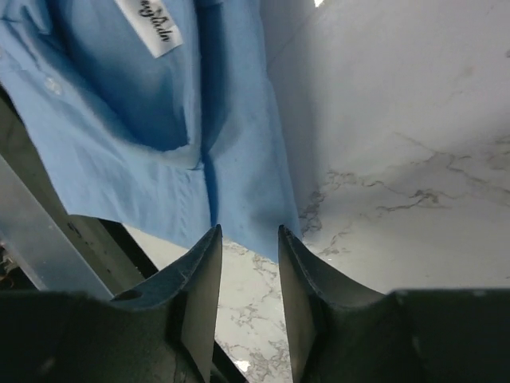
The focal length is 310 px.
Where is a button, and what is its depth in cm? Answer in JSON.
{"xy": [50, 83], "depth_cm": 18.8}
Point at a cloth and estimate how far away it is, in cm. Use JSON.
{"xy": [165, 147], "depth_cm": 17.1}
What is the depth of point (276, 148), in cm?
14.4
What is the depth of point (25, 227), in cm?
51.6
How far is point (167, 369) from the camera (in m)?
0.068
